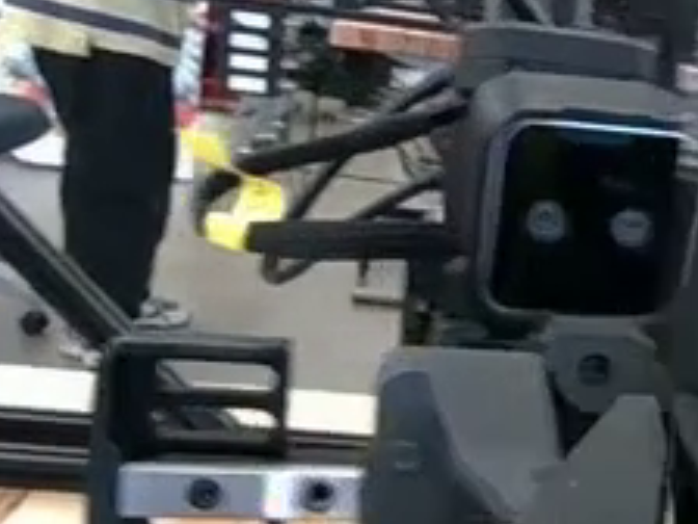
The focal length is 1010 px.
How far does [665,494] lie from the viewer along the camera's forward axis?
0.266 feet

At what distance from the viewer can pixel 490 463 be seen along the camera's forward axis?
6.52 inches

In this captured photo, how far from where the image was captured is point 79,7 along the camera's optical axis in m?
2.355

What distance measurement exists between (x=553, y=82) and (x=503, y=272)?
0.136 feet

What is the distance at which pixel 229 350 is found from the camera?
20.4 centimetres

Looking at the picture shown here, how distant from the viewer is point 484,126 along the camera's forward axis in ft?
0.670

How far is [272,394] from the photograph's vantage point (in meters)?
0.209

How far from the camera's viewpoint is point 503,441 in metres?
0.168

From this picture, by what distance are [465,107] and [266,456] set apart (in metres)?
0.090

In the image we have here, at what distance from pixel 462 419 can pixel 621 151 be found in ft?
0.227

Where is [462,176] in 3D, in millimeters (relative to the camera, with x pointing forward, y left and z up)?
(217, -25, 18)

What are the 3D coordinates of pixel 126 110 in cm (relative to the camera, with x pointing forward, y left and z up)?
(241.3, 47.3, 33.4)

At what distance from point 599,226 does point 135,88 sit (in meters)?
2.284

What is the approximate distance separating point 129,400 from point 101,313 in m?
0.459

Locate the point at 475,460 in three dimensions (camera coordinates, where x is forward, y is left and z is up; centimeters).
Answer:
(16.6, -2.1, -3.2)

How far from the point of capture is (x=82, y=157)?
97.02 inches

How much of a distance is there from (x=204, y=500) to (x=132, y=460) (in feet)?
0.051

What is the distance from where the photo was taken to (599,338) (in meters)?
0.200
